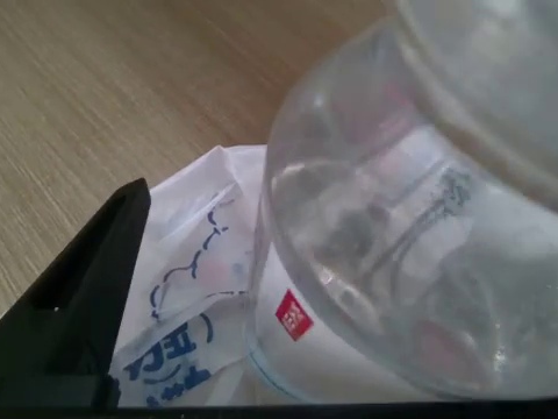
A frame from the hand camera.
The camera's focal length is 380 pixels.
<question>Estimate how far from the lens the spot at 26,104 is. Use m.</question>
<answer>0.215</answer>
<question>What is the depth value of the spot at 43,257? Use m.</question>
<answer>0.177</answer>
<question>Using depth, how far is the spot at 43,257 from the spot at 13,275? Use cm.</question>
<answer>1.5</answer>
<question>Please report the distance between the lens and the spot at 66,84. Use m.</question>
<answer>0.225</answer>
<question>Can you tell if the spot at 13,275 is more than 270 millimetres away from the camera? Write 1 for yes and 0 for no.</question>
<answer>0</answer>
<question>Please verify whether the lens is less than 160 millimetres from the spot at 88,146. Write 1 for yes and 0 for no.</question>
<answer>0</answer>
